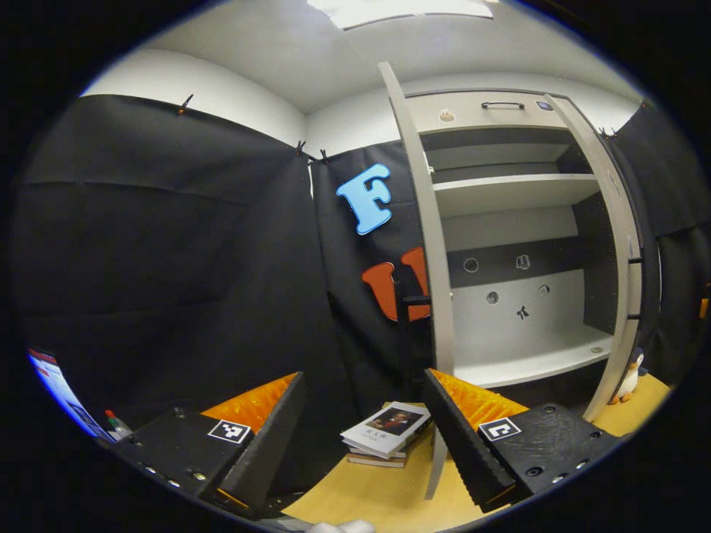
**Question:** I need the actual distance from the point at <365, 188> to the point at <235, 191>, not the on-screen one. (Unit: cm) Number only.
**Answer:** 58.3

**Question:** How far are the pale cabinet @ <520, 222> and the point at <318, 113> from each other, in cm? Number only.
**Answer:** 190.4

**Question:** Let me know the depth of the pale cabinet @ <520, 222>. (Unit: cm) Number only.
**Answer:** 55.3

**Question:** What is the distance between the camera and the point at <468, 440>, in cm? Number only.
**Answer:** 6.1

